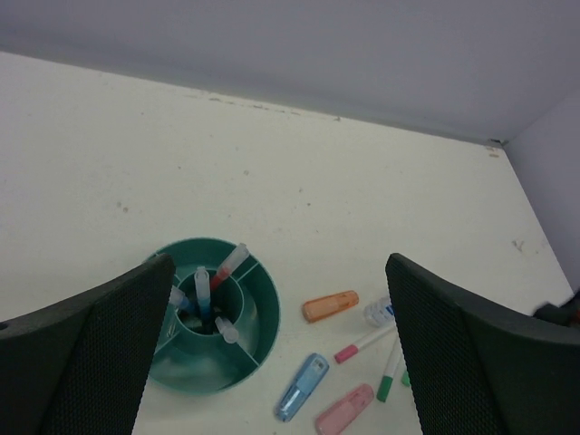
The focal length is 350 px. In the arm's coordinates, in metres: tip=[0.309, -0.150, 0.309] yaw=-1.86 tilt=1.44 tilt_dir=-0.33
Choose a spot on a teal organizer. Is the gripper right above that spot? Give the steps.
Teal organizer: pixel (194, 362)
Where the gripper would land: (198, 382)
Gap right in the picture ~ -0.008 m
Gap up in the picture ~ 0.019 m
Picture right, in the arm's axes = (cos(yaw), sin(yaw)) = (cos(-1.86), sin(-1.86)) = (-0.285, -0.958)
Picture up, in the arm's axes = (-sin(yaw), cos(yaw)) = (0.958, -0.285)
Move = gap right * picture right + gap up * picture up = -0.008 * (-0.285, -0.958) + 0.019 * (0.958, -0.285) = (0.020, 0.002) m
New position = tip + move = (0.309, -0.150) + (0.020, 0.002) = (0.329, -0.148) m
Length of the move = sqrt(0.020**2 + 0.002**2) = 0.02010 m
Lined up (within 0.02 m)? 0.02010 >= 0.02, so no
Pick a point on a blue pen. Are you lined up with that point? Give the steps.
Blue pen: pixel (313, 371)
Where the gripper would land: (198, 382)
Gap right in the picture ~ 0.131 m
Gap up in the picture ~ 0.021 m
Picture right, in the arm's axes = (cos(yaw), sin(yaw)) = (cos(-1.86), sin(-1.86)) = (-0.285, -0.958)
Picture up, in the arm's axes = (-sin(yaw), cos(yaw)) = (0.958, -0.285)
Move = gap right * picture right + gap up * picture up = 0.131 * (-0.285, -0.958) + 0.021 * (0.958, -0.285) = (-0.017, -0.131) m
New position = tip + move = (0.309, -0.150) + (-0.017, -0.131) = (0.292, -0.281) m
Length of the move = sqrt((-0.017)**2 + (-0.131)**2) = 0.132 m
Lined up (within 0.02 m)? 0.132 >= 0.02, so no
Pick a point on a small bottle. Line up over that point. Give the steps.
Small bottle: pixel (379, 313)
Where the gripper would land: (198, 382)
Gap right in the picture ~ 0.218 m
Gap up in the picture ~ 0.093 m
Picture right, in the arm's axes = (cos(yaw), sin(yaw)) = (cos(-1.86), sin(-1.86)) = (-0.285, -0.958)
Picture up, in the arm's axes = (-sin(yaw), cos(yaw)) = (0.958, -0.285)
Move = gap right * picture right + gap up * picture up = 0.218 * (-0.285, -0.958) + 0.093 * (0.958, -0.285) = (0.027, -0.235) m
New position = tip + move = (0.309, -0.150) + (0.027, -0.235) = (0.336, -0.385) m
Length of the move = sqrt(0.027**2 + (-0.235)**2) = 0.237 m
Lined up before the move (within 0.02 m)? 0.237 >= 0.02, so no
